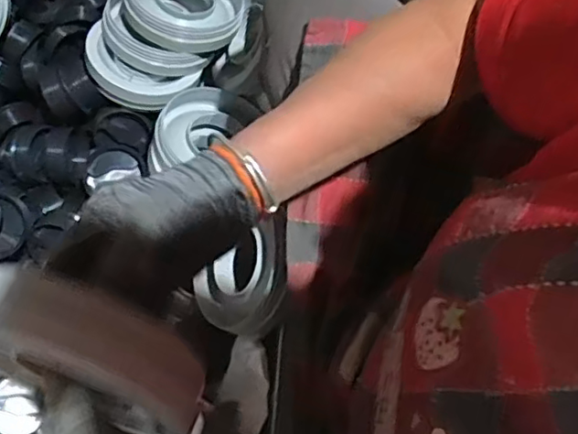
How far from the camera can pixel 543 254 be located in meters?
0.24

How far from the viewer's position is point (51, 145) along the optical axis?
0.64 meters

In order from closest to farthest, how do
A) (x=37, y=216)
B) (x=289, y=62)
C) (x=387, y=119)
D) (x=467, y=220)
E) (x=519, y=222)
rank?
(x=519, y=222) < (x=467, y=220) < (x=387, y=119) < (x=289, y=62) < (x=37, y=216)

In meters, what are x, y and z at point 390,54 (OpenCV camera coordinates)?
(0.060, -0.099, 0.360)

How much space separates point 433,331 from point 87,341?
0.516 feet

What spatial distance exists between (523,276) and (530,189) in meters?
0.07

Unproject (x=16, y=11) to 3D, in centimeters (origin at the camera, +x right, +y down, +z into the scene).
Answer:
(-32.5, -24.5, 64.8)

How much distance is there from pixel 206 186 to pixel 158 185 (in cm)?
2.6

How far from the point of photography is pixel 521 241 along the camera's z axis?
0.851ft

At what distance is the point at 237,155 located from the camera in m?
0.34

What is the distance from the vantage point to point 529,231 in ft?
0.85

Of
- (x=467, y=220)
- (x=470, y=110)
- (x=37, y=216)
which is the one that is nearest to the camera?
(x=467, y=220)

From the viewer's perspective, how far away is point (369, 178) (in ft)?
1.53

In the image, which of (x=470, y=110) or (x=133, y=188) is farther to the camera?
(x=470, y=110)

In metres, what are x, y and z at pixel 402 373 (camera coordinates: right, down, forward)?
(0.053, 0.074, 0.301)

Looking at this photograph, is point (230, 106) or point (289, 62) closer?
point (289, 62)

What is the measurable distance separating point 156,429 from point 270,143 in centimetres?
16.8

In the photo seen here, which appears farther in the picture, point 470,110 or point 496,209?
point 470,110

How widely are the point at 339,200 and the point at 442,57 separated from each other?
16.0cm

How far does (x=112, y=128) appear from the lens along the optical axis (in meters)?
0.65

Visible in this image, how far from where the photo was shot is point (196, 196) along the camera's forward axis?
1.024 ft

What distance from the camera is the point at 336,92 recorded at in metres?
0.36
